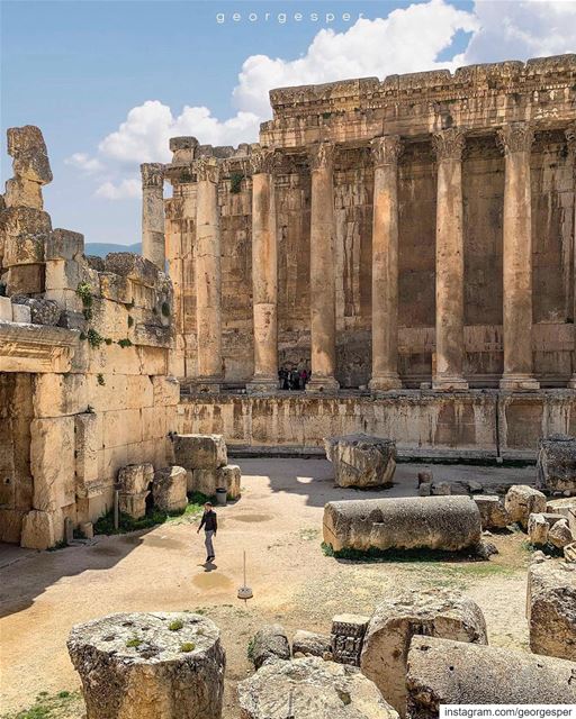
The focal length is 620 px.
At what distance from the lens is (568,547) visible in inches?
380

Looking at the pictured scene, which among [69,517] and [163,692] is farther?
[69,517]

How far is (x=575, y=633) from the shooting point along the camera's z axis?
20.4 ft

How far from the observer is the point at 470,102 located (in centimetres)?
2066

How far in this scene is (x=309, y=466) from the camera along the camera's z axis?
19.1 meters

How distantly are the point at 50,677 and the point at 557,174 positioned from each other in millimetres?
23277

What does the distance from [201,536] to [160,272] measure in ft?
21.1

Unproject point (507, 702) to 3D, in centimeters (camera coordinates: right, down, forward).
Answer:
(155, 242, 434)

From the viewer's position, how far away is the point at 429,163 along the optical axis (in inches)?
951

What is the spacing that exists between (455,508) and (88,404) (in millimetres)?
7018

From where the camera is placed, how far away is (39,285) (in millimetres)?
11594

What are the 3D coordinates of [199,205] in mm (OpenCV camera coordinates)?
(-3540, -6200, 24672)

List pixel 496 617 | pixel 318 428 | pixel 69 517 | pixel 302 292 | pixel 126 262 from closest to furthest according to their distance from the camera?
pixel 496 617 < pixel 69 517 < pixel 126 262 < pixel 318 428 < pixel 302 292

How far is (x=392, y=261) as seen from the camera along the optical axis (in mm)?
21625

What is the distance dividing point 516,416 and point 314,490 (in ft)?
25.3

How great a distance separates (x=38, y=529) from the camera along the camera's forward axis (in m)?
10.5

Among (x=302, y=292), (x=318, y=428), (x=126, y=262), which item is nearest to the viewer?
(x=126, y=262)

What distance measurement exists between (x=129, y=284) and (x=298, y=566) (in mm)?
7071

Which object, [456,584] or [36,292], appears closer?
[456,584]

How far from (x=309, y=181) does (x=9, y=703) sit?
74.8 feet

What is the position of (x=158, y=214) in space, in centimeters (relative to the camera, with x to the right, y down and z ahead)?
(-541, -606, 2562)

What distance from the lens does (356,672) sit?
16.5ft

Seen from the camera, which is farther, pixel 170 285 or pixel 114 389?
pixel 170 285
